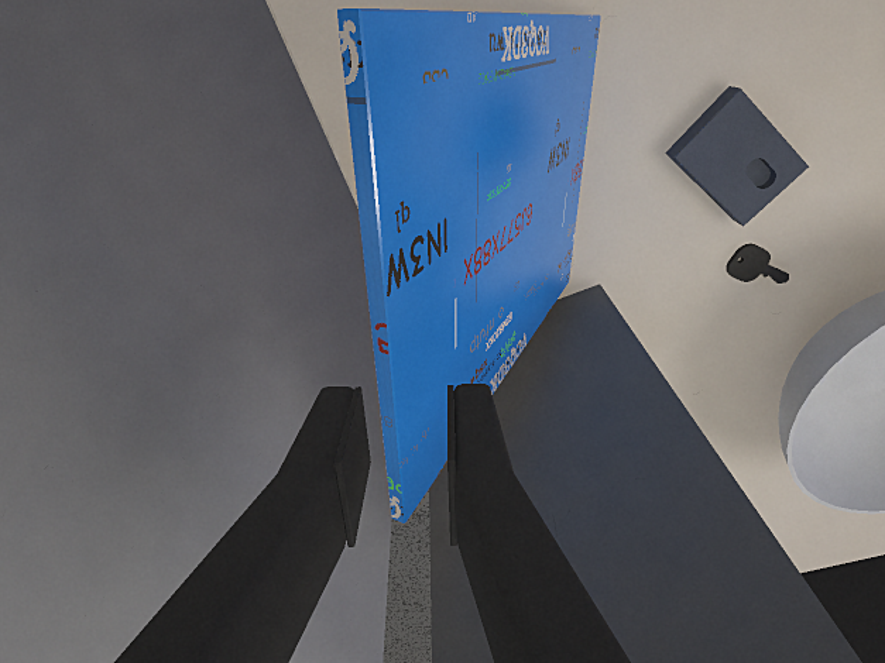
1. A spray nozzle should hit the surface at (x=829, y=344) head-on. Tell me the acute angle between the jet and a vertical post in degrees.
66 degrees.
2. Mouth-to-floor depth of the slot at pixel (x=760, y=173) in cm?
0.6 centimeters.
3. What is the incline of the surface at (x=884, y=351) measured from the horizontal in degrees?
0 degrees.
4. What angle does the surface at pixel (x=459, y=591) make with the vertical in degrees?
0 degrees.
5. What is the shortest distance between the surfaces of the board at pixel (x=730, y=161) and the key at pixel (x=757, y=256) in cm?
2.1 centimeters.
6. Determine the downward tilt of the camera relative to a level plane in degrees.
58 degrees.
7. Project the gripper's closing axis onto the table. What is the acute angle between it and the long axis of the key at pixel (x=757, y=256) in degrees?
25 degrees.
